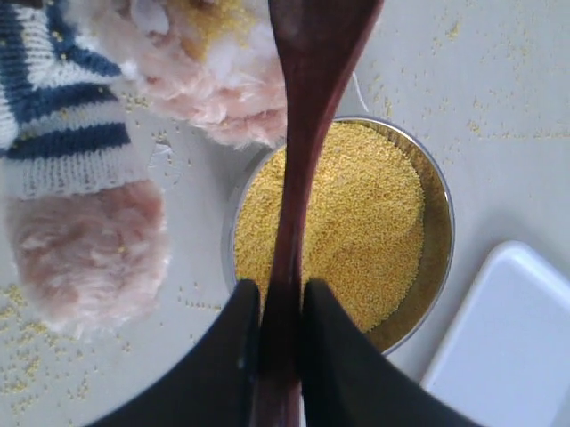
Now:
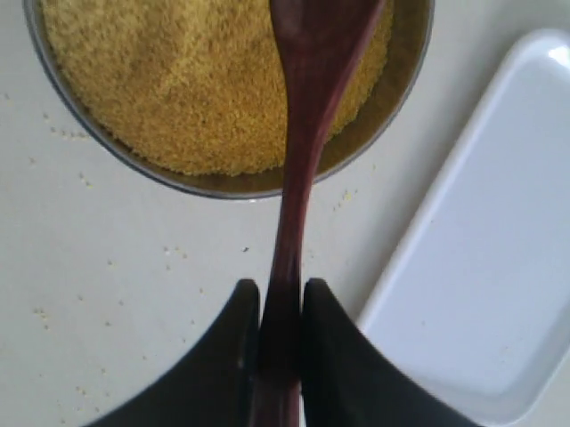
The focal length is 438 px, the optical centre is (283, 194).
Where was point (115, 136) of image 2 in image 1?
hidden
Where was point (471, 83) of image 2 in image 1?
[463, 274]
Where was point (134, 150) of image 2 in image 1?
hidden
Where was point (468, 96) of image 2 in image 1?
[461, 284]
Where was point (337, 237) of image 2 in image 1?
hidden
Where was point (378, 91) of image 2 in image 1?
[413, 291]
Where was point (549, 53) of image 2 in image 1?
[515, 257]
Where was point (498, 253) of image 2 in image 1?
[485, 409]
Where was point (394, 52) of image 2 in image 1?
[425, 268]
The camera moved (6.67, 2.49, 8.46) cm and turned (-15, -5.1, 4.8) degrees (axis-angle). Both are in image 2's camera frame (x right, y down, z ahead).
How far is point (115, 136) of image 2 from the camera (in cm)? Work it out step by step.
Match in image 1: hidden, so can't triangulate
Depth ~ 15.4 cm
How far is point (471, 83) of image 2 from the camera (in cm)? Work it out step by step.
Match in image 1: (463, 274)
Lens distortion: small
Corrected for the turn = (463, 274) rotated by (15, 5.1, -4.8) degrees = (510, 142)
Disparity in y = 142 - 83 = 59 px
Pixels from centre = 142 - 194 = -52 px
Depth = (focal length * move down - pixels from centre * move ahead) / disparity = (438 * 2.49 - (-52) * 8.46) / 59 = (1090.62 - (-439.92)) / 59 = 1530.54 / 59 = 25.9 cm
